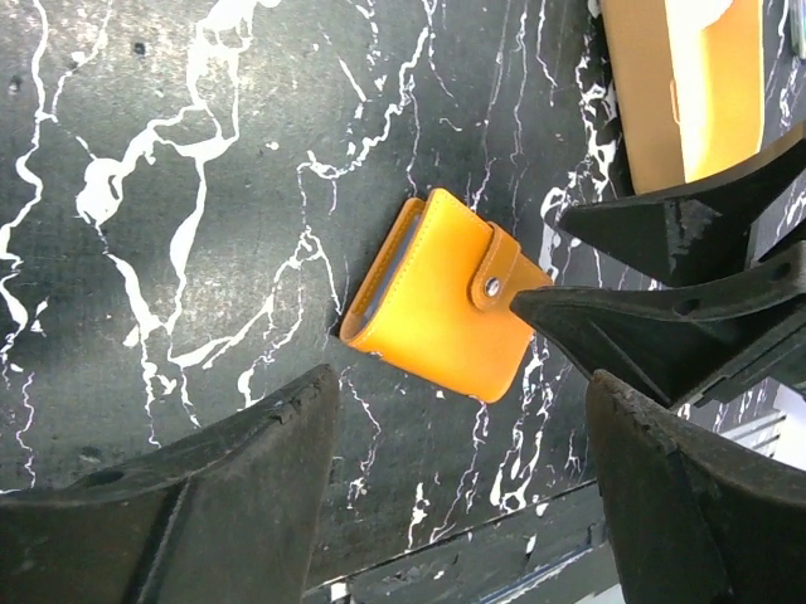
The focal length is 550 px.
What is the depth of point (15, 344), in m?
0.163
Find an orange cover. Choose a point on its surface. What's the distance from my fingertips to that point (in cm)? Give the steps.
Where the fingertips would meet: pixel (459, 372), depth ≈ 14.9 cm
Orange cover: pixel (432, 320), depth ≈ 24.7 cm
Ahead = object depth - fingertip depth = 24.7 - 14.9 = 9.8 cm
Right of the fingertips ≈ -1.4 cm
Down from the fingertips ≈ -1.2 cm
Straight-line distance = sqrt(ahead^2 + right^2 + down^2) = sqrt(9.8^2 + (-1.4)^2 + (-1.2)^2) = 10.0 cm
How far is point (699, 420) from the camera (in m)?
0.555
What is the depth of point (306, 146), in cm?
20.6
